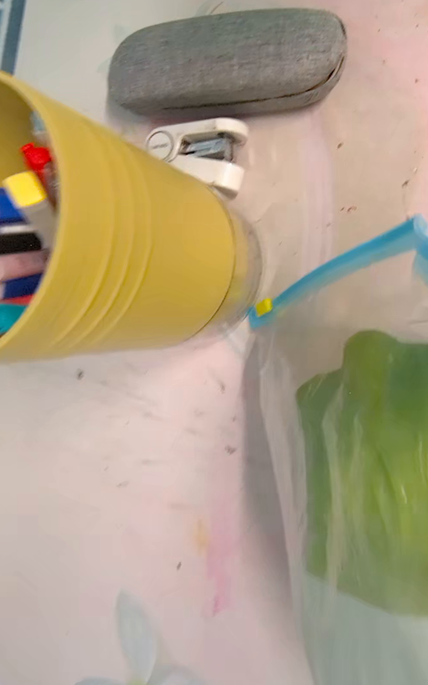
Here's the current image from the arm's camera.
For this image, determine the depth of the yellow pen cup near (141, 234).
179 mm
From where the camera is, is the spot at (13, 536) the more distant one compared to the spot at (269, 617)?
yes
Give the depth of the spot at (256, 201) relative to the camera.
285 mm
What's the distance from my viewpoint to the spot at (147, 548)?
344 mm
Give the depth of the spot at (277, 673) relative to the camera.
297 mm
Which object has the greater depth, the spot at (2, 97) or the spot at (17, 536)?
the spot at (17, 536)
